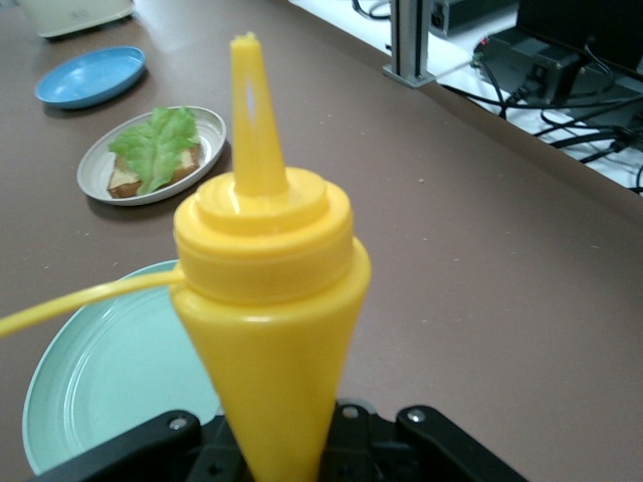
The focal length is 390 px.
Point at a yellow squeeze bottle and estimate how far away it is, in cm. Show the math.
Position in the image: (275, 266)
Edges: (174, 306), (352, 223)
Size in pixels = sqrt((352 - 174)**2 + (306 - 223)**2) = 196 px
True size ~ 4.1 cm
Distance from the camera = focal length * true size / size in pixels = 390 * 4.1 / 196 = 8.2 cm
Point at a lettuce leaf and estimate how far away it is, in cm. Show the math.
Position in the image: (151, 146)
Edges: (130, 169), (194, 120)
Size in pixels = sqrt((194 - 130)**2 + (169 - 120)**2) = 81 px
True size ~ 10.2 cm
Distance from the camera = focal length * true size / size in pixels = 390 * 10.2 / 81 = 49.1 cm
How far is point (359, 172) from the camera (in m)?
0.456
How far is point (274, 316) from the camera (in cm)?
7.7
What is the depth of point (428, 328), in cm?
31.7
